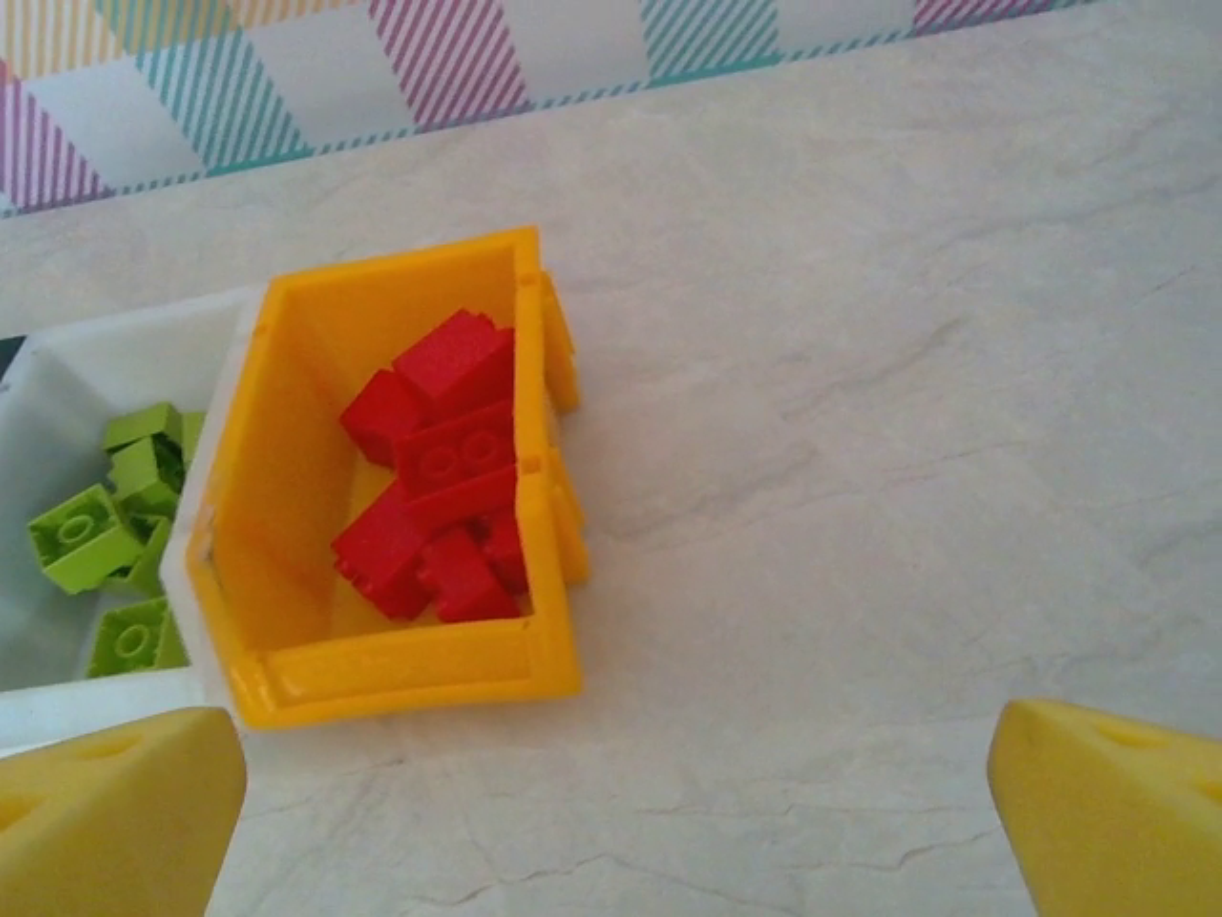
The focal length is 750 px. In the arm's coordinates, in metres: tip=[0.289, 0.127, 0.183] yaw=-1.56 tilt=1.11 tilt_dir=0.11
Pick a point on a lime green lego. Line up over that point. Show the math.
Lime green lego: pixel (83, 539)
Where the gripper would land: (722, 908)
Error right in the image: about -0.244 m
Error up in the image: about 0.130 m
Image right, in the arm's axes = (cos(yaw), sin(yaw)) = (cos(-1.56), sin(-1.56)) = (0.011, -1.000)
Image up, in the arm's axes = (-sin(yaw), cos(yaw)) = (1.000, 0.011)
Move = error right * image right + error up * image up = -0.244 * (0.011, -1.000) + 0.130 * (1.000, 0.011) = (0.127, 0.245) m
Goal = tip + move = (0.289, 0.127) + (0.127, 0.245) = (0.416, 0.372) m
Distance to move = sqrt(0.127^2 + 0.245^2) = 0.276 m
Lined up to begin with (within 0.02 m)? 0.276 >= 0.02, so no
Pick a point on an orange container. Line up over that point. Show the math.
Orange container: pixel (308, 654)
Where the gripper would land: (722, 908)
Error right in the image: about -0.124 m
Error up in the image: about 0.069 m
Image right, in the arm's axes = (cos(yaw), sin(yaw)) = (cos(-1.56), sin(-1.56)) = (0.011, -1.000)
Image up, in the arm's axes = (-sin(yaw), cos(yaw)) = (1.000, 0.011)
Move = error right * image right + error up * image up = -0.124 * (0.011, -1.000) + 0.069 * (1.000, 0.011) = (0.068, 0.125) m
Goal = tip + move = (0.289, 0.127) + (0.068, 0.125) = (0.357, 0.252) m
Distance to move = sqrt(0.068^2 + 0.125^2) = 0.142 m
Lined up to begin with (within 0.02 m)? 0.142 >= 0.02, so no
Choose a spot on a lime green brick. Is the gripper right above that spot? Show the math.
Lime green brick: pixel (155, 421)
Where the gripper would land: (722, 908)
Error right in the image: about -0.245 m
Error up in the image: about 0.201 m
Image right, in the arm's axes = (cos(yaw), sin(yaw)) = (cos(-1.56), sin(-1.56)) = (0.011, -1.000)
Image up, in the arm's axes = (-sin(yaw), cos(yaw)) = (1.000, 0.011)
Move = error right * image right + error up * image up = -0.245 * (0.011, -1.000) + 0.201 * (1.000, 0.011) = (0.198, 0.247) m
Goal = tip + move = (0.289, 0.127) + (0.198, 0.247) = (0.487, 0.374) m
Distance to move = sqrt(0.198^2 + 0.247^2) = 0.317 m
Lined up (within 0.02 m)? 0.317 >= 0.02, so no
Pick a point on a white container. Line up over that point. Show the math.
White container: pixel (83, 373)
Where the gripper would land: (722, 908)
Error right in the image: about -0.268 m
Error up in the image: about 0.212 m
Image right, in the arm's axes = (cos(yaw), sin(yaw)) = (cos(-1.56), sin(-1.56)) = (0.011, -1.000)
Image up, in the arm's axes = (-sin(yaw), cos(yaw)) = (1.000, 0.011)
Move = error right * image right + error up * image up = -0.268 * (0.011, -1.000) + 0.212 * (1.000, 0.011) = (0.209, 0.270) m
Goal = tip + move = (0.289, 0.127) + (0.209, 0.270) = (0.498, 0.397) m
Distance to move = sqrt(0.209^2 + 0.270^2) = 0.341 m
Lined up to begin with (within 0.02 m)? 0.341 >= 0.02, so no
